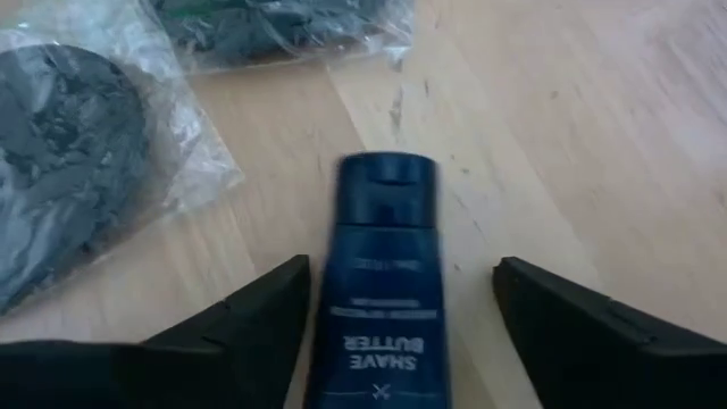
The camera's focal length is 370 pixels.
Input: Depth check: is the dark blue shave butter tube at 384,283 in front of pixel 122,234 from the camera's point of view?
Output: yes
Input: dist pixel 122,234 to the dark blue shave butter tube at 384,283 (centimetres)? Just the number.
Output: 8
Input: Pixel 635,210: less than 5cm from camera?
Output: no
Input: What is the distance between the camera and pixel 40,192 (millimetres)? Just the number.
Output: 104
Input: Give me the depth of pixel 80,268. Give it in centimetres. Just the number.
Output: 11
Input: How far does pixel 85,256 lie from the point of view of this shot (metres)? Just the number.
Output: 0.11
